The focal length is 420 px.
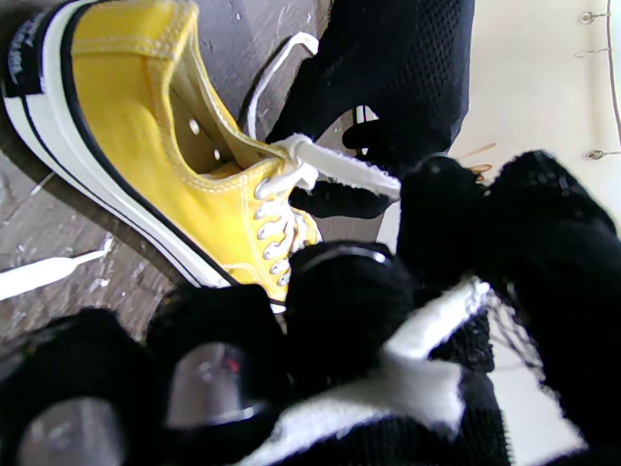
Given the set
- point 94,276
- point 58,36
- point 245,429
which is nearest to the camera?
point 245,429

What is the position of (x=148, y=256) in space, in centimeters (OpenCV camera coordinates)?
(-8.5, 1.2, 21.6)

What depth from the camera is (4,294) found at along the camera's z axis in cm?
14.2

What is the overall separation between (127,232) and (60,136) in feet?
0.239

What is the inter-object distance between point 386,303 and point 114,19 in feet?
0.388

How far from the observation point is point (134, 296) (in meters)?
0.211

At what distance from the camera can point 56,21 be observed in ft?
0.419

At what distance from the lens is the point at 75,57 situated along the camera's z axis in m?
0.126

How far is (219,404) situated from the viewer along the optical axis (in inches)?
2.26

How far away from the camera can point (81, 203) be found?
171 millimetres

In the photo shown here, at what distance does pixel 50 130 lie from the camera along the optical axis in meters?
0.133

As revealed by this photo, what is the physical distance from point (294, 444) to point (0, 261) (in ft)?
0.448

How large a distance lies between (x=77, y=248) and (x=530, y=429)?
436 mm

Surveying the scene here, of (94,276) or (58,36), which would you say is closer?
(58,36)

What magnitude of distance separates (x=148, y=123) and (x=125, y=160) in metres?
0.017

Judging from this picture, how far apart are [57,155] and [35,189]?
0.74 inches

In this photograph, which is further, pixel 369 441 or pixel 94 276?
pixel 94 276

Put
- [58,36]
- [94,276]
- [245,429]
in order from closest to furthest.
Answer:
[245,429] → [58,36] → [94,276]

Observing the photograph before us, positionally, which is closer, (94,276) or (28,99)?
(28,99)

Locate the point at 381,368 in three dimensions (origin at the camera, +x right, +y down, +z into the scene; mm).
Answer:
(11, 21, 64)

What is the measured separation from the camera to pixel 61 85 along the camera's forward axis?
0.127m

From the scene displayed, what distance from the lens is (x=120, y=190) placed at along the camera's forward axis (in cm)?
14.9

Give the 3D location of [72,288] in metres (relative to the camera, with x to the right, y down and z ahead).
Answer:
(-0.101, 0.024, 0.174)
